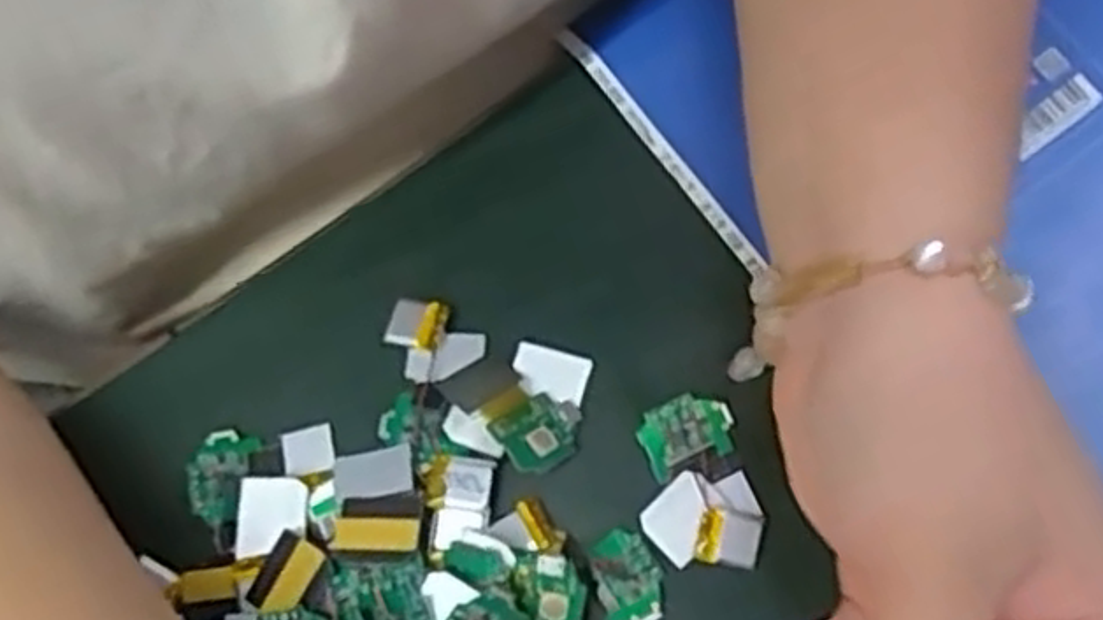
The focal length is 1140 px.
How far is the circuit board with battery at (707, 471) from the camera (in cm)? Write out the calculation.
Opposite edges: (701, 395), (701, 565)
Actual size ~ 4.6 cm
Size in the image = 565 - 395 = 170 px
Distance = focal length * actual size / size in the image = 1140 * 4.6 / 170 = 30.8 cm
